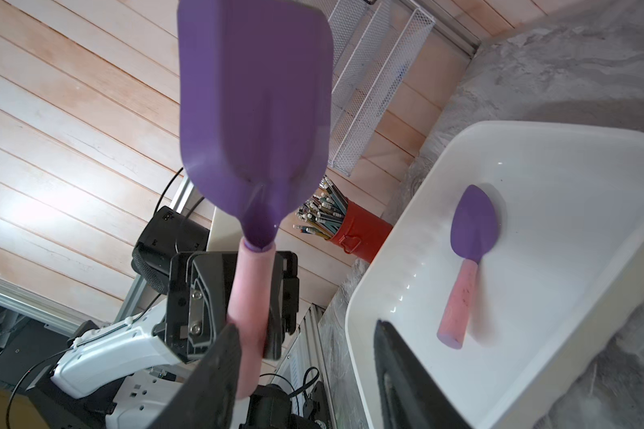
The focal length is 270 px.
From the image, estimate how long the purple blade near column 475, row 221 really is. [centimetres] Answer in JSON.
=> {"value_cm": 8.4}
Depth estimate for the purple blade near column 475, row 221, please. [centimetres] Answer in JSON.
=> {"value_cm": 35.8}
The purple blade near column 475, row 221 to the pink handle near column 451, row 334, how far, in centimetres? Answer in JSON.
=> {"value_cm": 14.4}
